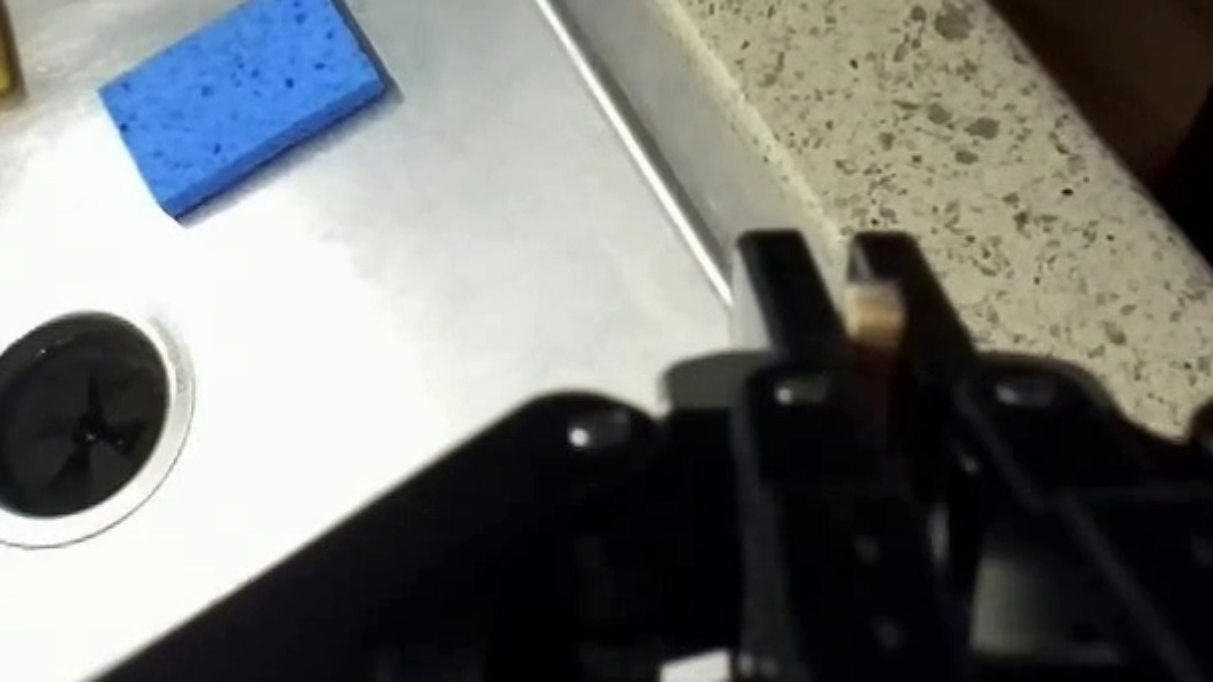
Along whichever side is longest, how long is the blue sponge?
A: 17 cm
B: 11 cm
B
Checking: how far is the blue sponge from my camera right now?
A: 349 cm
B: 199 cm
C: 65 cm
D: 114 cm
C
